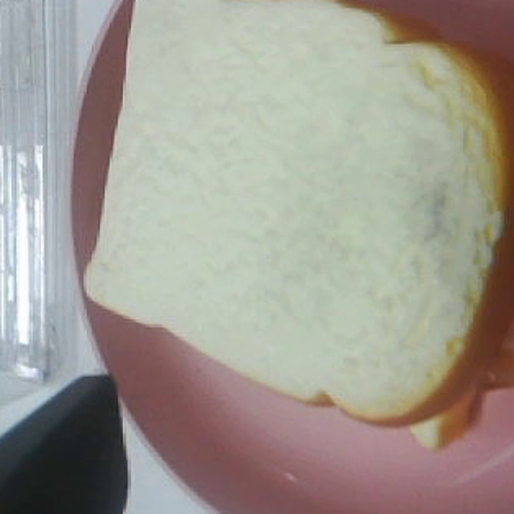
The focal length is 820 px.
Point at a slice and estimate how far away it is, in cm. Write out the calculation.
Pixel: (326, 208)
Edge pixels: (260, 382), (366, 10)
Size in pixels = √((366 - 260)² + (382 - 10)²) = 387 px
Real size ≈ 9.8 cm
Distance = focal length · real size / size in pixels = 820 · 9.8 / 387 = 20.8 cm
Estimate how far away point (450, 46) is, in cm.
18.7
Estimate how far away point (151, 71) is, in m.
0.231
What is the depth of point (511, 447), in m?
0.234
